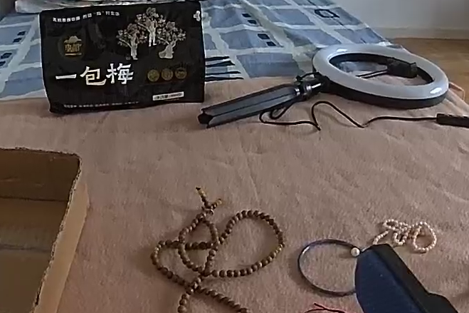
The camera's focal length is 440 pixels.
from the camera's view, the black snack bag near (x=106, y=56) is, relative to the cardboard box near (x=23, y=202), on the right.
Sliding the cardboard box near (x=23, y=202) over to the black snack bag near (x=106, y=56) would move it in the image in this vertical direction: up.
